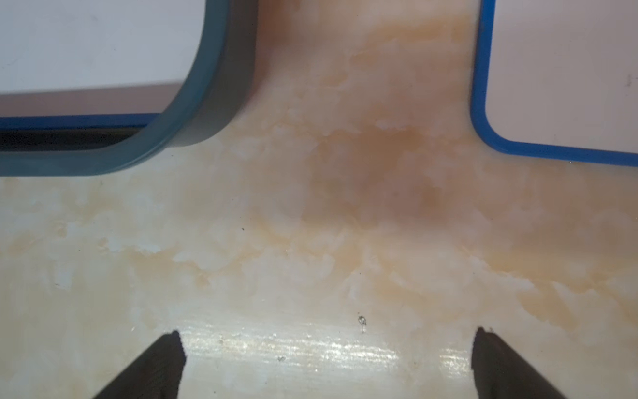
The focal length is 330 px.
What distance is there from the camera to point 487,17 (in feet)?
0.499

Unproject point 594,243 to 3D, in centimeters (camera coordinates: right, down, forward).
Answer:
(13.3, 1.9, 15.8)

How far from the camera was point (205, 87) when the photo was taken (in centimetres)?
10.2

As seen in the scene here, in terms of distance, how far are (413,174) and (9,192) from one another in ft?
0.778

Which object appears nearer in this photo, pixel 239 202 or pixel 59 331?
pixel 239 202

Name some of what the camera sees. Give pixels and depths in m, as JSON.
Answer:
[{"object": "box", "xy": [219, 39], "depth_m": 0.101}]

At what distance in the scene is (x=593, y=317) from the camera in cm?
16.1

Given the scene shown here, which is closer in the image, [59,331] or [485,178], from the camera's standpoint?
[485,178]

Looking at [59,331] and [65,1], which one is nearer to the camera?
[65,1]

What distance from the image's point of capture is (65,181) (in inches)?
7.54

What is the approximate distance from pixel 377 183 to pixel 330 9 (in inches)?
3.45

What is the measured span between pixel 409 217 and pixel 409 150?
0.105 ft

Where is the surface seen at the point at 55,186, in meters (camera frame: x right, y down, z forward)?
(-0.155, -0.008, 0.193)

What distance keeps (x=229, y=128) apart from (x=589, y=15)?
0.185 metres

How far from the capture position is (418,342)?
0.562ft

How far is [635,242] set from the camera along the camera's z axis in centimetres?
15.7

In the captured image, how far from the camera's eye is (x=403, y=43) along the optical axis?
6.31 inches

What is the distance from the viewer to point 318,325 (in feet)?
0.582
